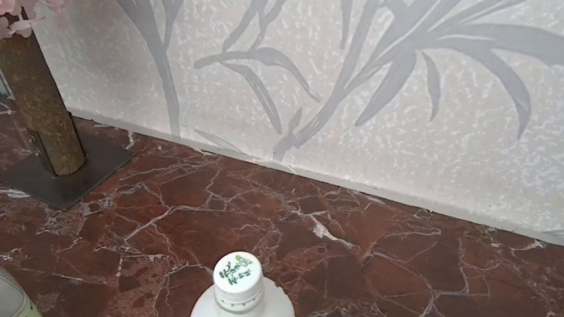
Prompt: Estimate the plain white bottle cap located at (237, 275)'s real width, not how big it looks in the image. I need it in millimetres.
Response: 29 millimeters

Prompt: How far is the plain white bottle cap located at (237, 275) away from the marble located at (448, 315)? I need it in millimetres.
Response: 352 millimeters

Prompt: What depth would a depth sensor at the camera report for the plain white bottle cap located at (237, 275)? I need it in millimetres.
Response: 237 millimeters

